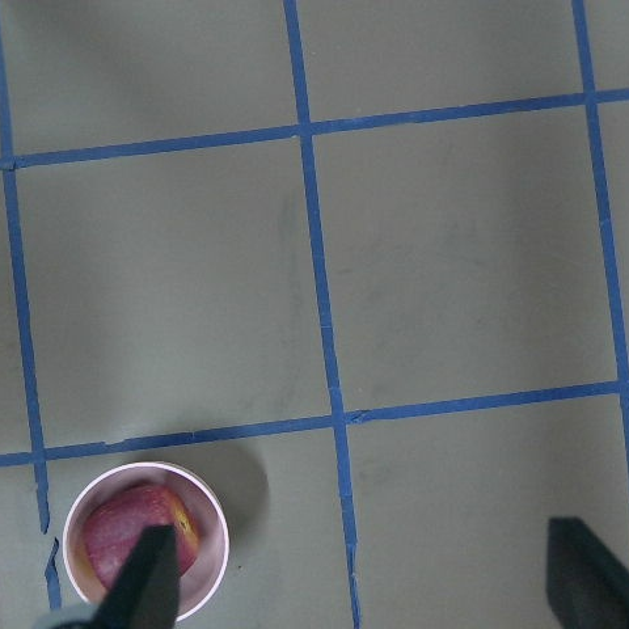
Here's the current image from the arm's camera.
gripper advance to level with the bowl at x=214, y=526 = 30.9 centimetres.
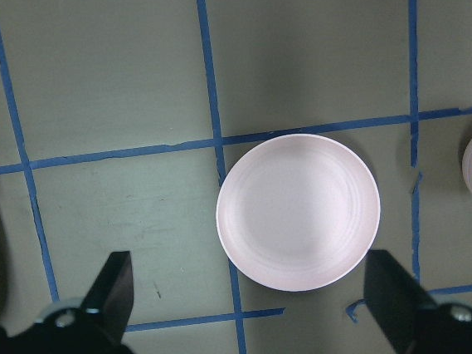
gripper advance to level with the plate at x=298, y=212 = 32.4 centimetres.
